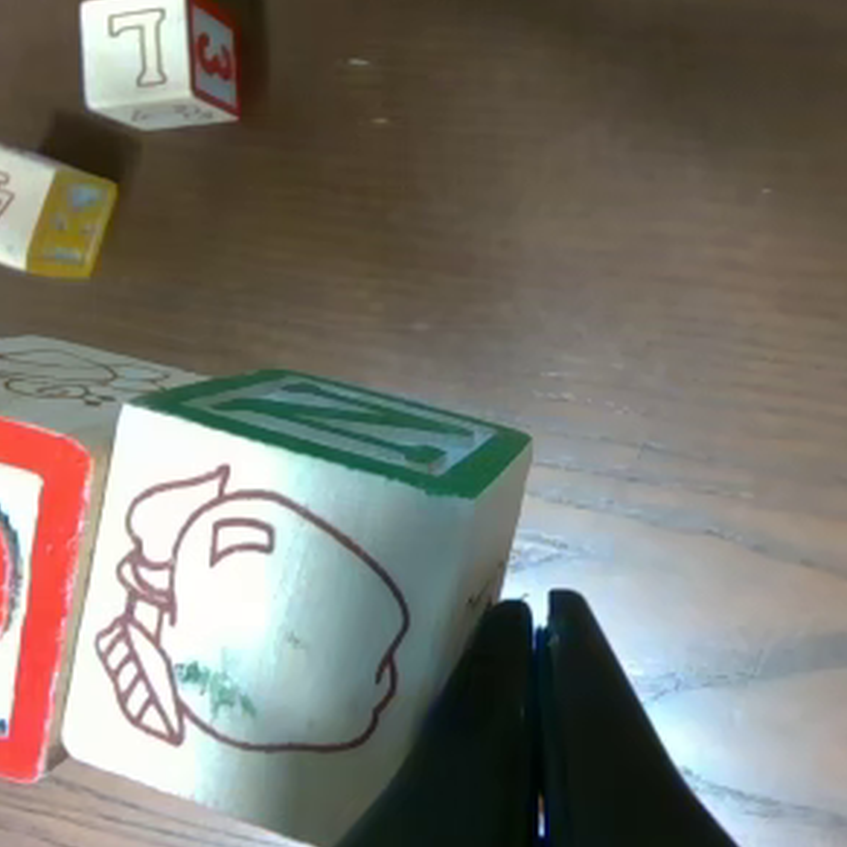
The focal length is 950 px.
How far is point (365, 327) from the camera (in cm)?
26.2
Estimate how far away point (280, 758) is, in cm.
7.1
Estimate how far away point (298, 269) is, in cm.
26.6
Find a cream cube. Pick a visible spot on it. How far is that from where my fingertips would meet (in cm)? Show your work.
Where the fingertips would meet: pixel (510, 678), depth ≈ 9.5 cm
Cream cube: pixel (155, 33), depth ≈ 24.1 cm
Ahead = object depth − fingertip depth = 24.1 − 9.5 = 14.6 cm
Right of the fingertips ≈ -9.1 cm
Down from the fingertips ≈ -11.1 cm
Total distance = √(ahead² + right² + down²) = √(14.6² + (-9.1)² + (-11.1)²) = 20.5 cm
